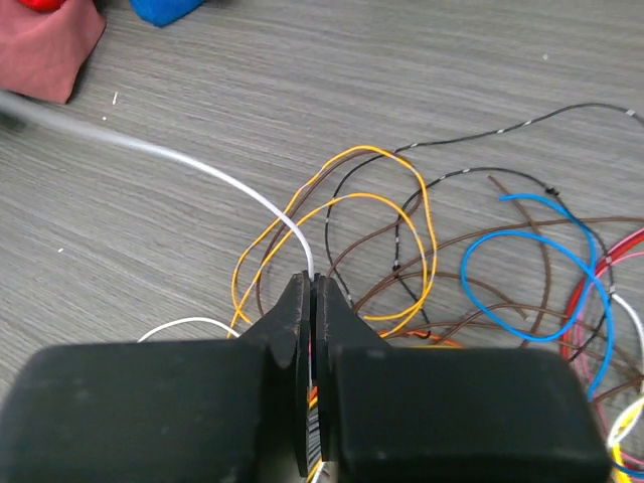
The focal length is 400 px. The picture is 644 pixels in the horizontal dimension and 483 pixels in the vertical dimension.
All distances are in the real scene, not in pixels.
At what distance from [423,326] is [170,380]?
17.9cm

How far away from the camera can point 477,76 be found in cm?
23.5

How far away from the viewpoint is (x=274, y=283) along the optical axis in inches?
8.92

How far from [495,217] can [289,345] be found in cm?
16.4

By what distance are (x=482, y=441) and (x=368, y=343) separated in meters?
0.06

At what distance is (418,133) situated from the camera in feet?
0.76

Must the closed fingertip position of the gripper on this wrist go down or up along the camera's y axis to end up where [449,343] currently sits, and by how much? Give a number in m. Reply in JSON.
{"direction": "down", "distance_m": 0.033}

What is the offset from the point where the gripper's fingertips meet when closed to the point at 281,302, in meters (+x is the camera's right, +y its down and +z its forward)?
(-0.009, 0.000, -0.035)

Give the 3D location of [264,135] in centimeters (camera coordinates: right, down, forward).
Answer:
(-3.9, -6.9, 25.6)

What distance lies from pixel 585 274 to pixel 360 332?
0.518 feet

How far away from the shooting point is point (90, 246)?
0.855 ft

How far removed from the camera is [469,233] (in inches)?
8.27

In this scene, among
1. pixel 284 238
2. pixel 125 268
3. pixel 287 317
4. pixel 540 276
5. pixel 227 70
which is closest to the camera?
pixel 287 317

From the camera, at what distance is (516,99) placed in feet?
0.74

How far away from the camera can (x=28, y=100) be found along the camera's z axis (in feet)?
1.01

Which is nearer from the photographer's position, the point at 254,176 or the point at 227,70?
the point at 254,176

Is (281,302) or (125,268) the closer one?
(281,302)

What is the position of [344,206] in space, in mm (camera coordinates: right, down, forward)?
(12, -20, 230)

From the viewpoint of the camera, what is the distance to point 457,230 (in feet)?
0.70

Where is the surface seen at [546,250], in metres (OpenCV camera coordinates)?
(0.113, 0.005, 0.199)

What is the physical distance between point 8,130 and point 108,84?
0.296ft

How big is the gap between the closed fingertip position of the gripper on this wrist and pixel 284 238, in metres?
0.09

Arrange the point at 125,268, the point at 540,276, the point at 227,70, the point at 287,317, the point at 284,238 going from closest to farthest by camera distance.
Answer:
the point at 287,317, the point at 540,276, the point at 284,238, the point at 125,268, the point at 227,70

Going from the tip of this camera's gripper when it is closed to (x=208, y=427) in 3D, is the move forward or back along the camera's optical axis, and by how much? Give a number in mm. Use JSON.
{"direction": "back", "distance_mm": 112}

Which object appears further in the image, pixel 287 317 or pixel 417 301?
pixel 417 301

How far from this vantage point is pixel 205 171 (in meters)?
0.26

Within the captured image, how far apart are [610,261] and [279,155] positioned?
0.620ft
